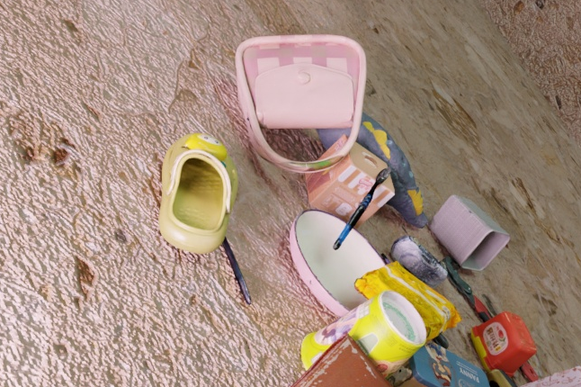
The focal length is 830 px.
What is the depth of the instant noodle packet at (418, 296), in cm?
110.6
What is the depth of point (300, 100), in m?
1.164
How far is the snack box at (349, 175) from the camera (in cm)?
125.6
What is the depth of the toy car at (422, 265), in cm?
133.2
